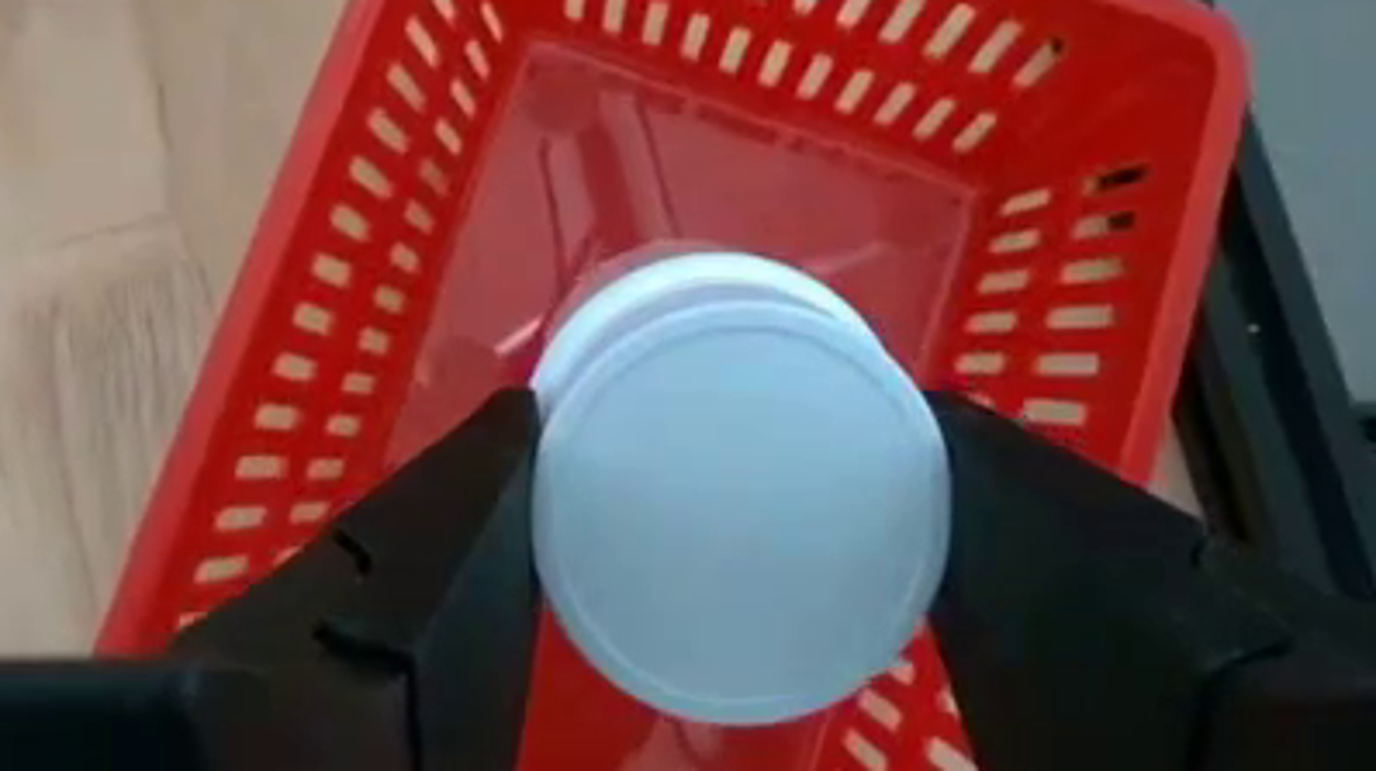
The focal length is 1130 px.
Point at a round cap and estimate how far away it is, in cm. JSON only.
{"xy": [741, 458], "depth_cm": 8.7}
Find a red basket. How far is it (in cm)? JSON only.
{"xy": [682, 46], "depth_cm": 18.6}
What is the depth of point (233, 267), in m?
0.190
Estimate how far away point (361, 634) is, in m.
0.061
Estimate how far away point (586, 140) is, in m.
0.193
